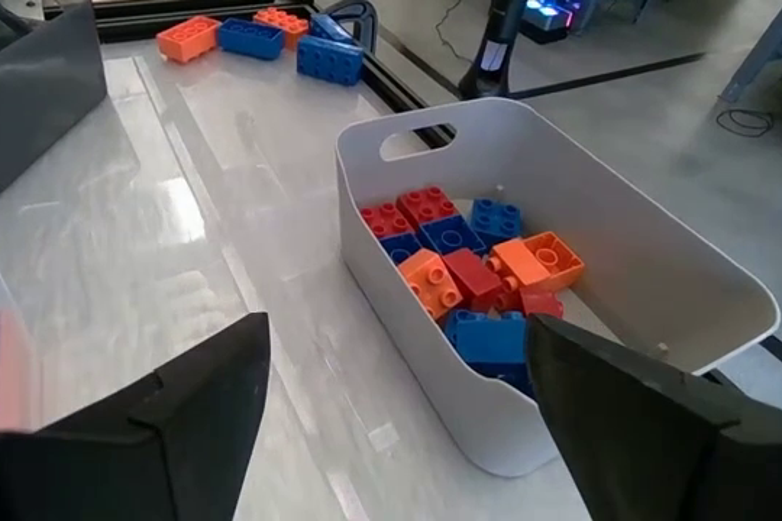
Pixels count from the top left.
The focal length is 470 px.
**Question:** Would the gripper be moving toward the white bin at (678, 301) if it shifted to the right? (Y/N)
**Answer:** Y

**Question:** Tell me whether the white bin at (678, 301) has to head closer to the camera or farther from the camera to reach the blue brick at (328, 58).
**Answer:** farther

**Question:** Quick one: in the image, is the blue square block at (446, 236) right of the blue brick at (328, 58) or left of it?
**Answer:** right

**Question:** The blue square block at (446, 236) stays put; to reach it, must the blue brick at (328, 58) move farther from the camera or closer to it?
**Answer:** closer

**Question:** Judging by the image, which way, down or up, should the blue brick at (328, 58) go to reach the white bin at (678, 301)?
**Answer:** down

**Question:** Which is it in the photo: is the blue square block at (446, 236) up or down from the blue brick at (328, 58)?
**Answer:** down

